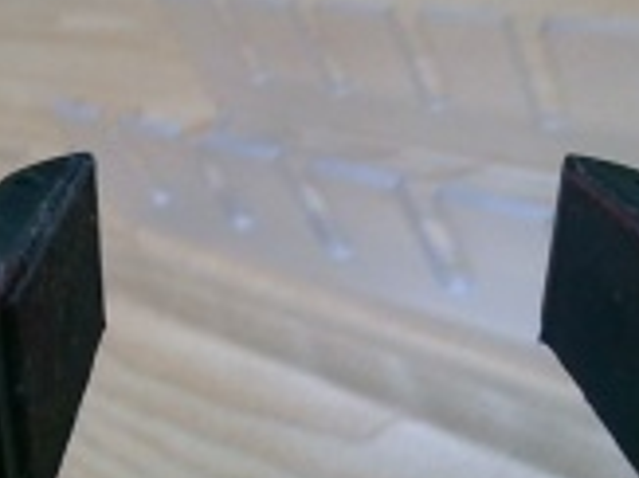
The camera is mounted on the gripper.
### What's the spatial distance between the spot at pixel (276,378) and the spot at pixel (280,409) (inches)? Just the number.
0.4

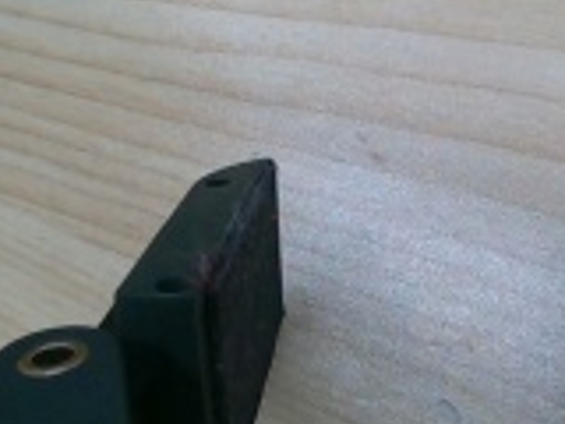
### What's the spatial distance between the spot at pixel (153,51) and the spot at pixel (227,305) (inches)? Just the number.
3.0

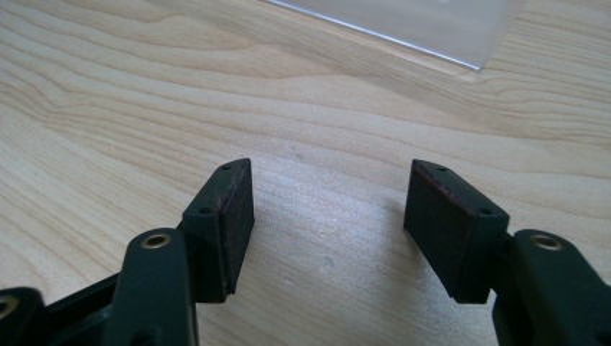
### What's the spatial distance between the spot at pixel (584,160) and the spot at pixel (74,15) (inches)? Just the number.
9.7

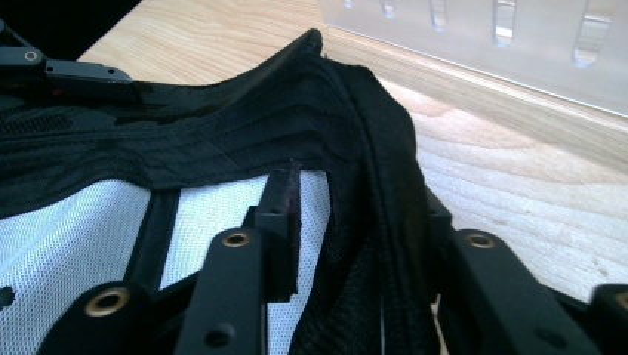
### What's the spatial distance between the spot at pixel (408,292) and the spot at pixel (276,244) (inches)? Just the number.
1.3

